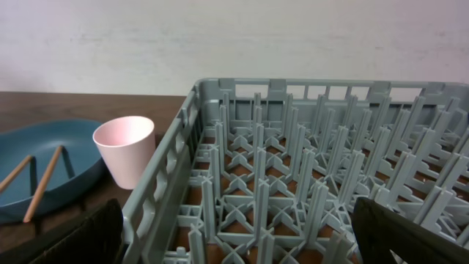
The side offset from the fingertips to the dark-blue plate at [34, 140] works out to 33.5 cm to the left.
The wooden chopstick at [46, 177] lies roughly 34.4 cm from the fingertips.
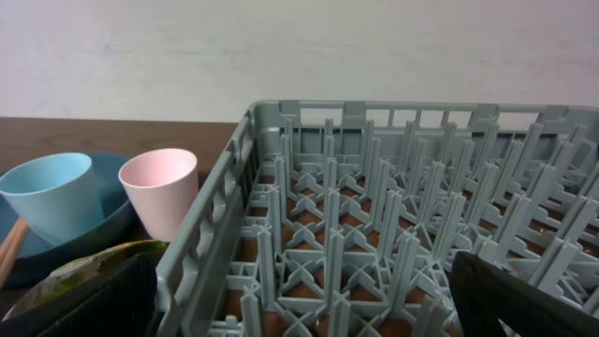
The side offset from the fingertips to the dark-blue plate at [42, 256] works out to 22.0 cm to the left.
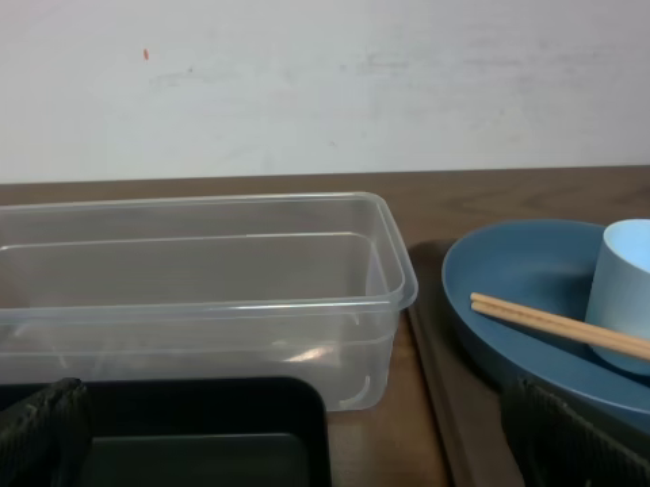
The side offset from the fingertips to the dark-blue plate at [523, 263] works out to 20.0 cm to the right.
